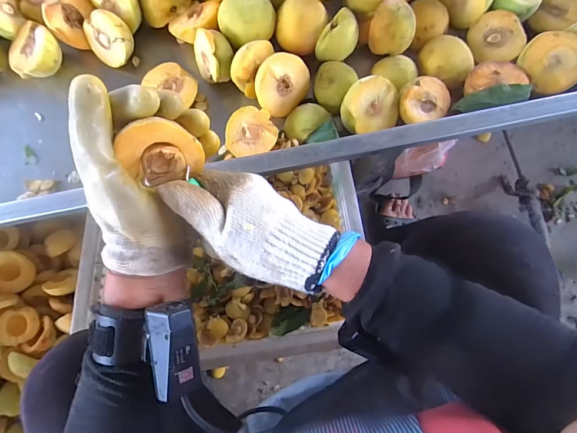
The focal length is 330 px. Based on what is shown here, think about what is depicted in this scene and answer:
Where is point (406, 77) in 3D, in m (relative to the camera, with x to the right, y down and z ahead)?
(0.137, -0.160, 0.382)

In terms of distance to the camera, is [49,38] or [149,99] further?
[49,38]

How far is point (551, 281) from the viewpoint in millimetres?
289

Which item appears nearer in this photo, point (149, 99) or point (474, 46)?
point (149, 99)

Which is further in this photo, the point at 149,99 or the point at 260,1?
the point at 260,1

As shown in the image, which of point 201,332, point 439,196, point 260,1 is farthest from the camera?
point 439,196

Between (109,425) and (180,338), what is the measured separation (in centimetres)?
8.6

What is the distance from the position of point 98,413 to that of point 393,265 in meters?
0.244

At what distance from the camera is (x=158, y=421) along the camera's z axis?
0.265 metres

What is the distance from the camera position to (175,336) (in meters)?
0.238

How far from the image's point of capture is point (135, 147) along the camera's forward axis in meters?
0.238

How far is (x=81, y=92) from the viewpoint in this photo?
220 millimetres

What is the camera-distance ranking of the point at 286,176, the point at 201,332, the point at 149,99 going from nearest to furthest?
the point at 149,99
the point at 201,332
the point at 286,176

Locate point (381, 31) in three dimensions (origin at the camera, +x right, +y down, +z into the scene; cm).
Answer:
(10.5, -20.8, 37.2)

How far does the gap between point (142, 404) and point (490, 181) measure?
2.871 ft

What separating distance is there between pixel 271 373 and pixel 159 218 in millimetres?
602

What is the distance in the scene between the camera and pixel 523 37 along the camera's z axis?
0.381m

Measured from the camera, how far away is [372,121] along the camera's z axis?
0.368 meters

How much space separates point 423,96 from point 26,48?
46.6 cm

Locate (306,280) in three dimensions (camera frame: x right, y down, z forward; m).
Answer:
(0.014, 0.047, 0.242)

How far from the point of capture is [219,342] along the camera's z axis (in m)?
0.547

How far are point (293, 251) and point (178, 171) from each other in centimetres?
11.3

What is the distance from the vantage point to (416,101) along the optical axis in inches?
14.48
